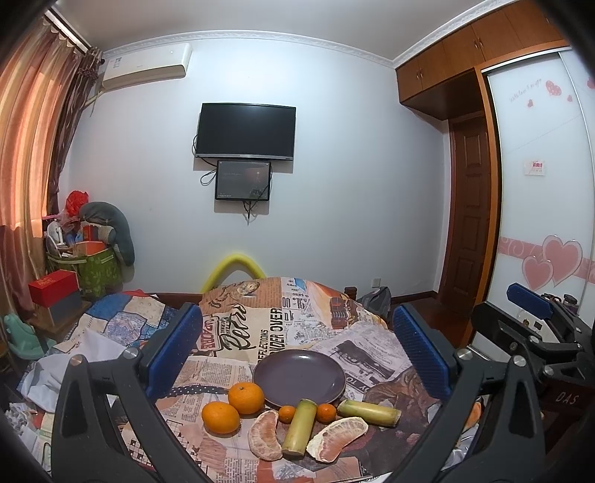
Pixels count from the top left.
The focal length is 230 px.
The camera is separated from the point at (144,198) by 1.462 m.
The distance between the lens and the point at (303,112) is 1.644 m.
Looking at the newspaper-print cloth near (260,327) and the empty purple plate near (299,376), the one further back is the newspaper-print cloth.
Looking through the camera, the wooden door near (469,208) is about 1.800 m away.
